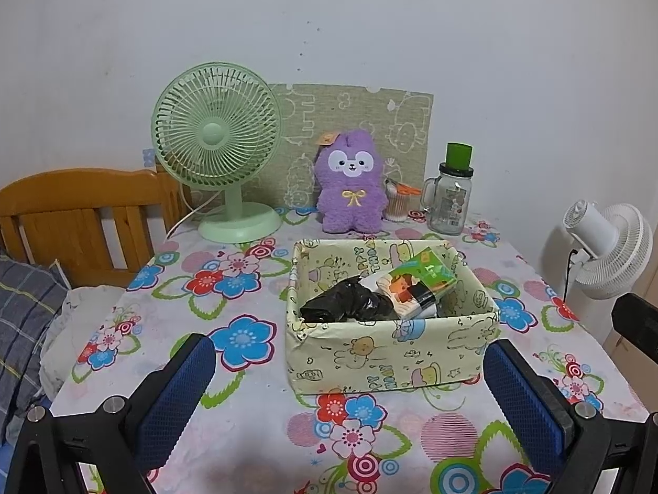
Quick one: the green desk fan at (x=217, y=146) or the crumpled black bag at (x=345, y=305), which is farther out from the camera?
The green desk fan.
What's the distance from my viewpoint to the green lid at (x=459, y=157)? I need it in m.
0.591 metres.
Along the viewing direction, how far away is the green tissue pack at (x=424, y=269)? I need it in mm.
335 millimetres.
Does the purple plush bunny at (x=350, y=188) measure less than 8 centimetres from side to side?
No.
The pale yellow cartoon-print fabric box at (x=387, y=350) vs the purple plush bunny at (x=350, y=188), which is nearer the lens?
The pale yellow cartoon-print fabric box.
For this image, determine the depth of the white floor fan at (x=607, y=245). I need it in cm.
65.1 centimetres.
